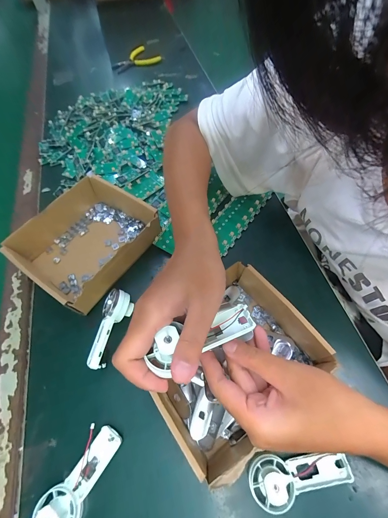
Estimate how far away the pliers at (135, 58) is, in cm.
64.3
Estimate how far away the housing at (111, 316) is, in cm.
29.5
